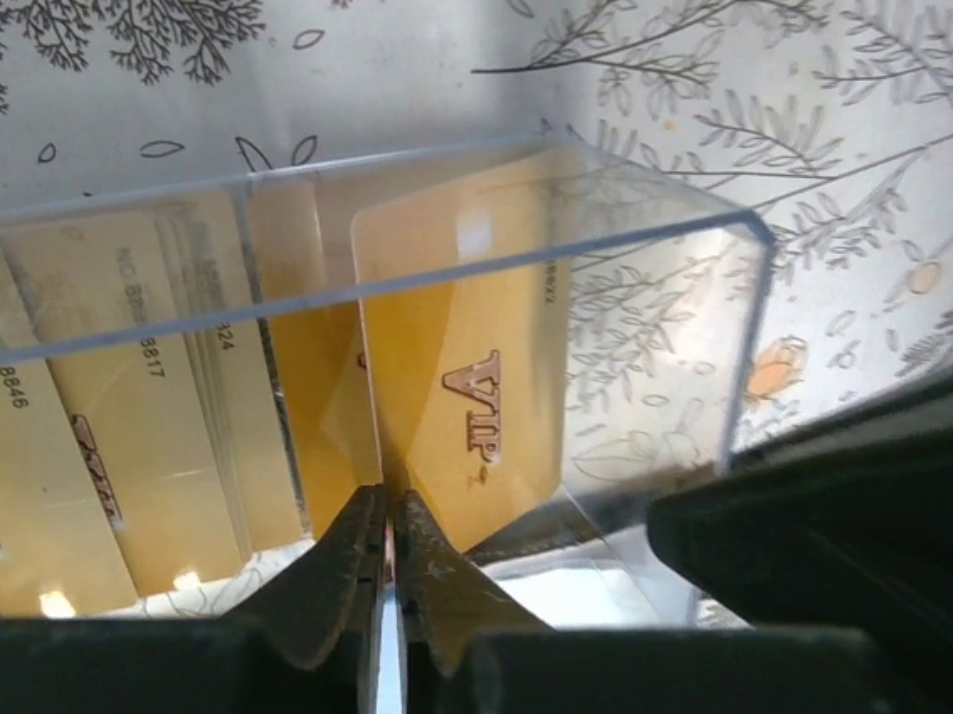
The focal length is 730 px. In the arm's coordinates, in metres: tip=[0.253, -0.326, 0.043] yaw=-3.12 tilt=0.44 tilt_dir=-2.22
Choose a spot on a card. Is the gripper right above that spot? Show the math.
Card: pixel (36, 499)
Where the gripper would land: (375, 474)
Offset right in the image ≈ -0.069 m
Offset up in the image ≈ 0.002 m
Image right, in the arm's axes = (cos(yaw), sin(yaw)) = (cos(-3.12), sin(-3.12)) = (-1.000, -0.022)
Image up, in the arm's axes = (-sin(yaw), cos(yaw)) = (0.022, -1.000)
Move = offset right × image right + offset up × image up = -0.069 × (-1.000, -0.022) + 0.002 × (0.022, -1.000) = (0.069, 0.000) m
Goal = tip + move = (0.253, -0.326) + (0.069, 0.000) = (0.322, -0.326) m
Distance to move = √(0.069² + 0.000²) = 0.069 m
Lined up (within 0.02 m)? 0.069 ≥ 0.02, so no
